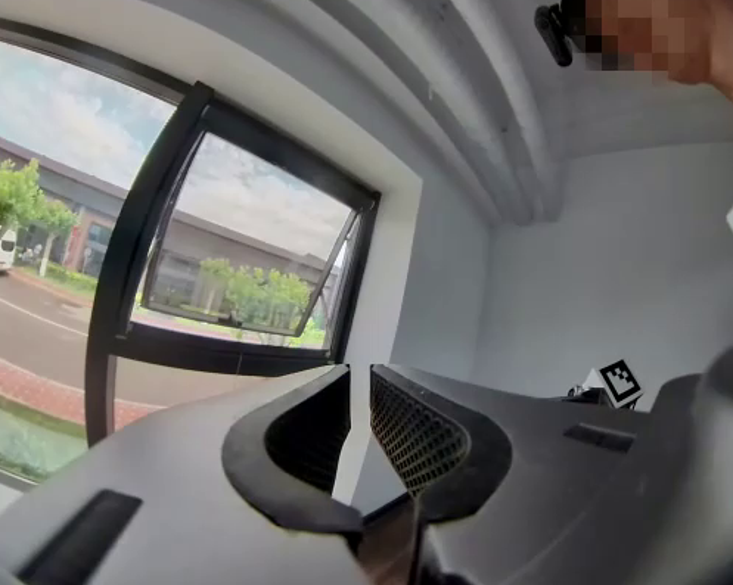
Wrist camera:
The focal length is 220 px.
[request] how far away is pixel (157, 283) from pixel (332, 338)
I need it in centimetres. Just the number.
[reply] 73.1
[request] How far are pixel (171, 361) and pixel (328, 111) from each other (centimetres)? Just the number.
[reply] 93.8
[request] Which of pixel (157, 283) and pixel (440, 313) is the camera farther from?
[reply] pixel (440, 313)
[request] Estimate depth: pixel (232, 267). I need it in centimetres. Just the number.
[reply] 78.2
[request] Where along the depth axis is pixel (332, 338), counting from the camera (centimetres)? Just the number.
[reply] 100.9
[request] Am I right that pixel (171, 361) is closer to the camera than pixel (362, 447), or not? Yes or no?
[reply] yes
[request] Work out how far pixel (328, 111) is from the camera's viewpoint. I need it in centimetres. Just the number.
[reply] 54.3
